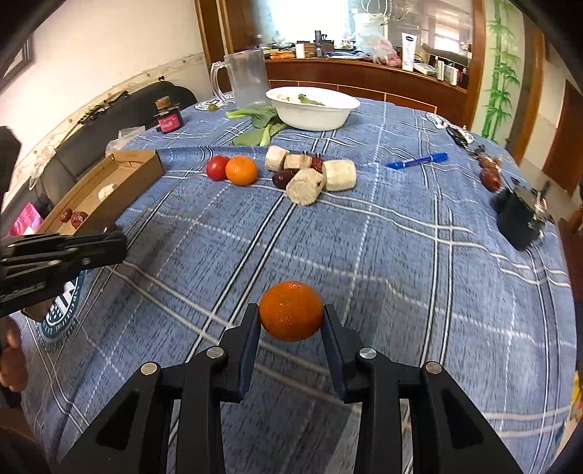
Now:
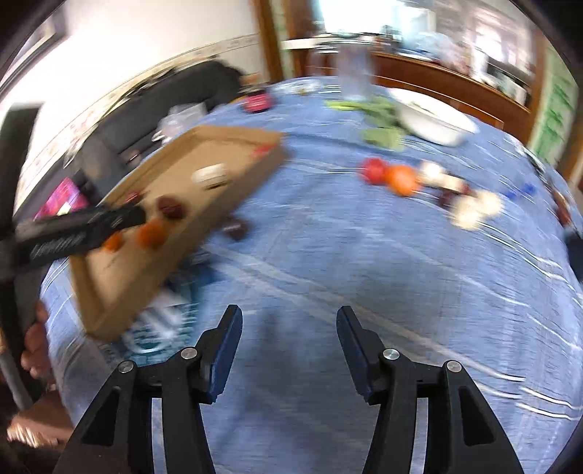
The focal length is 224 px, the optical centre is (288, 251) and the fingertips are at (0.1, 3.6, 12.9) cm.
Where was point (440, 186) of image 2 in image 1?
[283, 168]
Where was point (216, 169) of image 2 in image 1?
[110, 187]
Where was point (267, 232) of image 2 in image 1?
[126, 231]
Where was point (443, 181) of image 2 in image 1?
[286, 161]
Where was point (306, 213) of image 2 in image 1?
[155, 213]
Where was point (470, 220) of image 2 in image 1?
[305, 194]
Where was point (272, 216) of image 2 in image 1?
[135, 218]
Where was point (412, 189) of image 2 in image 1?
[247, 177]
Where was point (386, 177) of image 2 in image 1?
[224, 171]
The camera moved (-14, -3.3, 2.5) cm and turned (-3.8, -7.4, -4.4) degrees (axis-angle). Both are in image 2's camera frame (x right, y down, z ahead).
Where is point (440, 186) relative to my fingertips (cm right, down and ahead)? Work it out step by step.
In image 1: (283, 168)
Lens distortion: too large to triangulate
Depth ≈ 20.2 cm
Right of the camera ≈ 17.2 cm
Down from the camera ≈ -7.4 cm
Offset = (right, down, depth) - fingertips = (17.2, -7.4, 20.2) - (0.1, 3.6, 12.9) = (17.1, -11.0, 7.3) cm
Between the fingers? no
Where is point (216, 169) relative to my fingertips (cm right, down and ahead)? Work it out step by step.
In image 1: (110, 187)
Lens distortion: too large to triangulate
Depth ≈ 24.4 cm
Right of the camera ≈ -8.5 cm
Down from the camera ≈ -9.7 cm
Offset = (right, down, depth) - fingertips = (-8.5, -9.7, 24.4) - (0.1, 3.6, 12.9) = (-8.6, -13.3, 11.5) cm
Between the fingers? no
